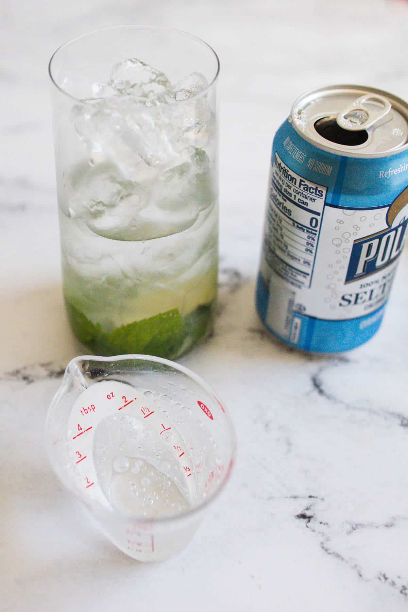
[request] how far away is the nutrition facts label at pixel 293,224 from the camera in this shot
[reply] The nutrition facts label at pixel 293,224 sits about 0.435 m away.
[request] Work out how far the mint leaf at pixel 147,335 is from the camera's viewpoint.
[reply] 0.450 m or so.
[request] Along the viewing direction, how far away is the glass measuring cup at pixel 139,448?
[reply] It's about 0.425 m away.
